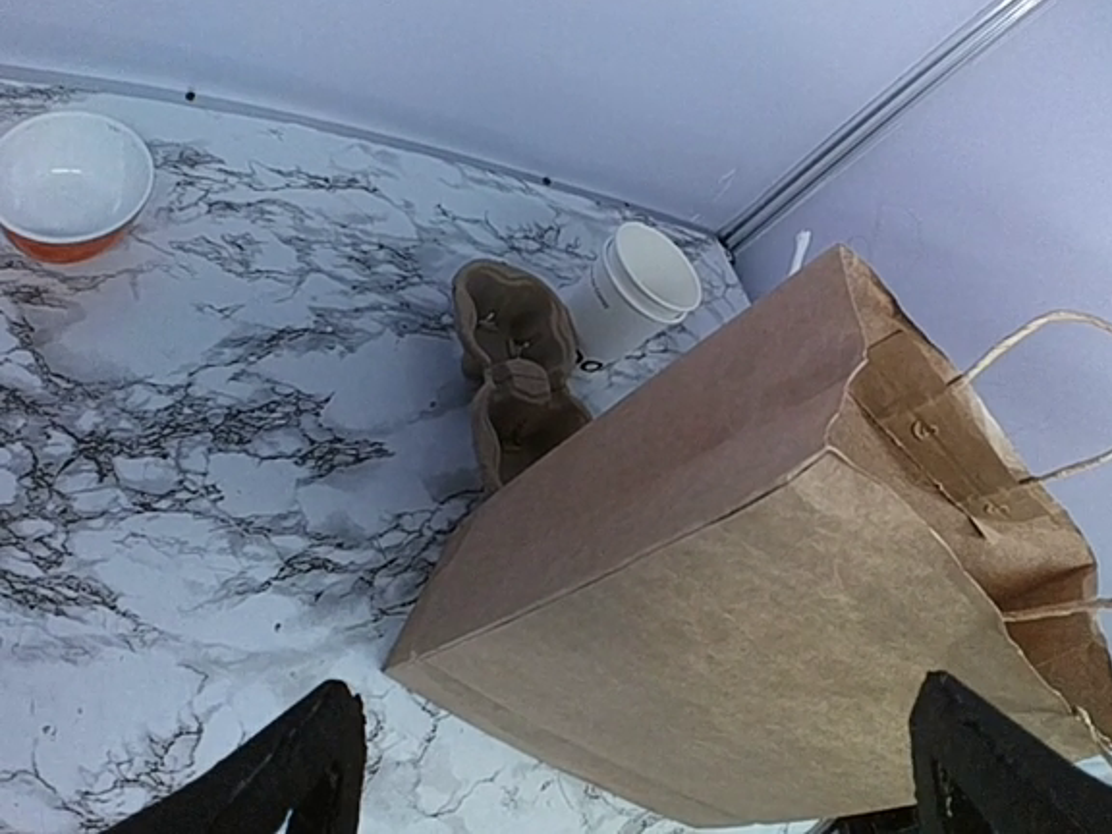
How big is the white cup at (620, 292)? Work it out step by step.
True size: about 10.9 cm
Endpoints: (573, 322), (683, 253)
Size in pixels = sqrt((683 - 573)^2 + (322 - 253)^2) = 130 px
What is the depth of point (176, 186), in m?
0.392
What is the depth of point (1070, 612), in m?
0.277
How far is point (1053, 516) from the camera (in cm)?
29.2
